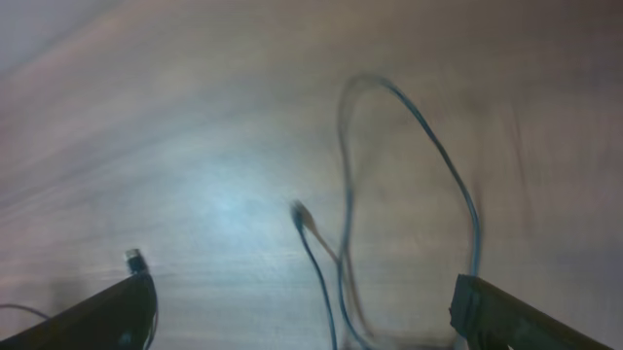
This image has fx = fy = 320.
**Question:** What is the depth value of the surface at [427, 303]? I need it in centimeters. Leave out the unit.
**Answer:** 22.8

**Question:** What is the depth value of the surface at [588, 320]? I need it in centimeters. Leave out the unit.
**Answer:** 18.9

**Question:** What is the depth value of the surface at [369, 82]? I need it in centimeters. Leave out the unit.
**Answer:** 27.0

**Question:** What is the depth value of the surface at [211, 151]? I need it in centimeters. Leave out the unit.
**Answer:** 33.6

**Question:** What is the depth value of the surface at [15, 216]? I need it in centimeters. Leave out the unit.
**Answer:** 49.8

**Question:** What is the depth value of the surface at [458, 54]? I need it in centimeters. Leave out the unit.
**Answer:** 24.1

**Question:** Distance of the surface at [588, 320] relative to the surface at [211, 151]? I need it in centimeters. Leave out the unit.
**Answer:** 32.9

